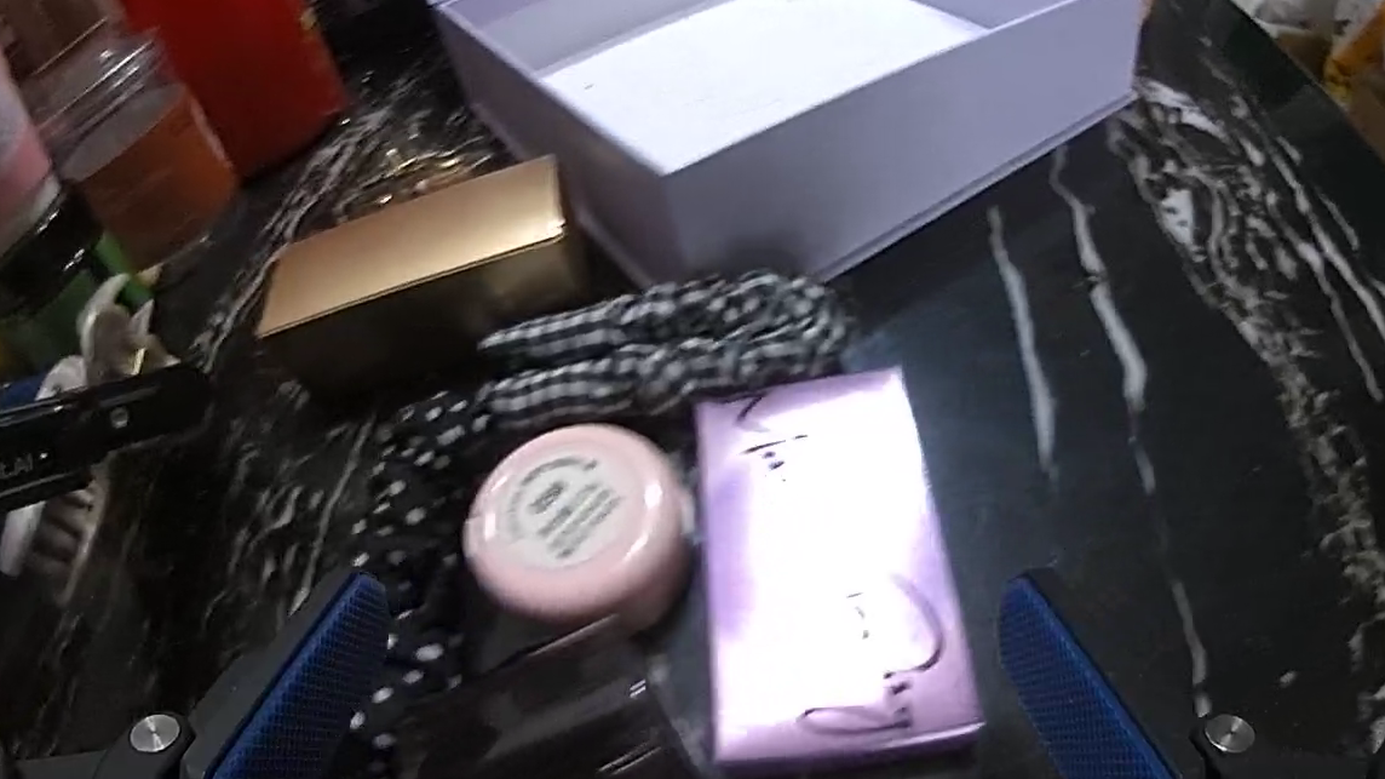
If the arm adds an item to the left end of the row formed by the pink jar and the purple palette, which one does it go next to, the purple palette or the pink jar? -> the pink jar
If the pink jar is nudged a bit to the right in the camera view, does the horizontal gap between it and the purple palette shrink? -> yes
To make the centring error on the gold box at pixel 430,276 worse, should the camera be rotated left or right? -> right
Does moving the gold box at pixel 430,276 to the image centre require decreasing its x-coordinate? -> no
